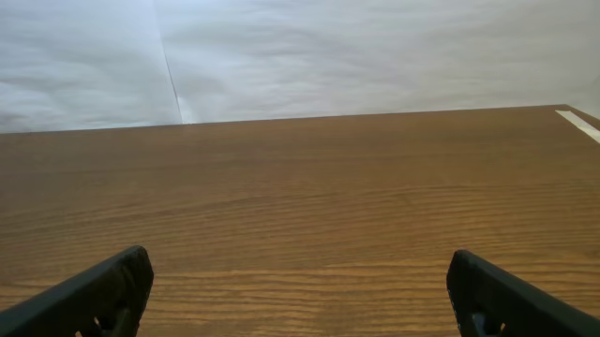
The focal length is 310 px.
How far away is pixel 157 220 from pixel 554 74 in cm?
76.5

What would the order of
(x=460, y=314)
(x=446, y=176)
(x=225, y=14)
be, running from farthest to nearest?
(x=225, y=14) → (x=446, y=176) → (x=460, y=314)

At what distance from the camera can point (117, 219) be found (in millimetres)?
392

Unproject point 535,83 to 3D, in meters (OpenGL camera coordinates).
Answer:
(0.478, 0.178, -0.614)

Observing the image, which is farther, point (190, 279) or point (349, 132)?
point (349, 132)

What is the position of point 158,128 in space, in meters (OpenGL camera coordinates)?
(-0.285, 0.088, -0.623)

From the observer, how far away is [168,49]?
0.560 meters

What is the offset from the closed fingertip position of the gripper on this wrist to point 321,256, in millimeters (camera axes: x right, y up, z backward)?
(23, -59, -225)

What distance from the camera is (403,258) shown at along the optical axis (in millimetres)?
317

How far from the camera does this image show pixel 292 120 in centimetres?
63.1

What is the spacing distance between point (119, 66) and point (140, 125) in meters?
0.122

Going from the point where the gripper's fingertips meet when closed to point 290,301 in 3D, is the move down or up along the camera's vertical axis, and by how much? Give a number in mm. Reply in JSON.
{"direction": "down", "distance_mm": 89}

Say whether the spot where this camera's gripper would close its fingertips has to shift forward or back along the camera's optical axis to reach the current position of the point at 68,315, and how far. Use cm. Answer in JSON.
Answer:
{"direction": "back", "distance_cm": 3.4}

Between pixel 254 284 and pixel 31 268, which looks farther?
pixel 31 268

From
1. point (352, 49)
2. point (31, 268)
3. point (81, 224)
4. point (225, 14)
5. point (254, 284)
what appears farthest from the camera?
point (352, 49)

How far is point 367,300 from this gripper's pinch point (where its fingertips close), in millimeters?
208

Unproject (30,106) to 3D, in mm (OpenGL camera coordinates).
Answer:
(-540, 132, -613)

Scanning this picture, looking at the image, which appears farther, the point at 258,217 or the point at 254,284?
the point at 258,217

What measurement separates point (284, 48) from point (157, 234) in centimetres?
39.1

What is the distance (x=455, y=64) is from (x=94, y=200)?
0.659m

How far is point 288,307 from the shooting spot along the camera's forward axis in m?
0.275

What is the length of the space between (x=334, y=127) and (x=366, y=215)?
25.7 cm

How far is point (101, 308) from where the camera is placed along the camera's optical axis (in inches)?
2.97

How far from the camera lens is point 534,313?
0.213 ft

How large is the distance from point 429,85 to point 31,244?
0.681 meters

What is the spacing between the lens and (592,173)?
0.430m

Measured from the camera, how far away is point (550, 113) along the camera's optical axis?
0.608m
